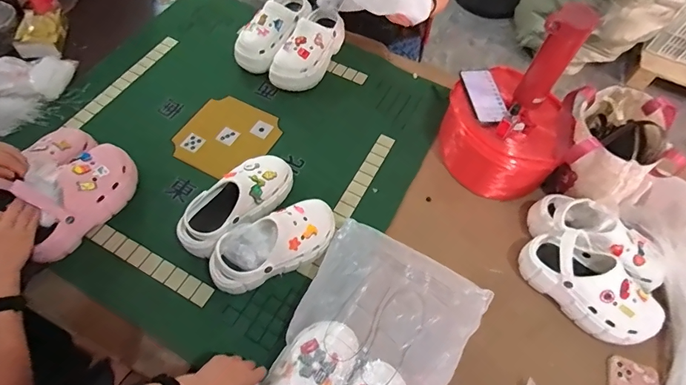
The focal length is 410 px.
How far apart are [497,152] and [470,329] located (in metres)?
0.36

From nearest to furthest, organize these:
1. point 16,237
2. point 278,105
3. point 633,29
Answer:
point 16,237
point 278,105
point 633,29

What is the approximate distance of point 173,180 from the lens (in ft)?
2.77

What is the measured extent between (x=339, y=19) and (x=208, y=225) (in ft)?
1.97

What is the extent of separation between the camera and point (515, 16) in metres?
2.01

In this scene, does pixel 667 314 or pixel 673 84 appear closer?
pixel 667 314

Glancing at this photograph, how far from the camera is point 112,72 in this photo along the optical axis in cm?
98.7

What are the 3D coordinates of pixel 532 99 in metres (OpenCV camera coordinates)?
(0.399, -0.197, 0.881)

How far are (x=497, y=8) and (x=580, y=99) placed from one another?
1.71m

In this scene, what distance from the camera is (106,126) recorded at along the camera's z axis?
36.25 inches

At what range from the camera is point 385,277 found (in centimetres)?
73.1

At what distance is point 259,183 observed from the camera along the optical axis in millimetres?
784

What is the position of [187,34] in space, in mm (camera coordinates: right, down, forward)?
(-411, -418, 1079)

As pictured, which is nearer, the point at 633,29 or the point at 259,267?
the point at 259,267

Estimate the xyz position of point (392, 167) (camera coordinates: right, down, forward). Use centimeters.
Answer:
(11.1, -5.6, 93.2)

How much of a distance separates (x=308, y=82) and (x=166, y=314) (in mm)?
605

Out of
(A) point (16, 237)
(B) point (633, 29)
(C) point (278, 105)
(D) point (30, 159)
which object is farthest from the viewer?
(B) point (633, 29)

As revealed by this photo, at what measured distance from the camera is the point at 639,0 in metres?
1.62

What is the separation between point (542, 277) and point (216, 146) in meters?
0.72

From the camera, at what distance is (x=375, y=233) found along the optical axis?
794mm

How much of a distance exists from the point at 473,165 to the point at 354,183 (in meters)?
0.27

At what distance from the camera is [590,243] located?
2.536 ft

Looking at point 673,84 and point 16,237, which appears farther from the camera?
point 673,84
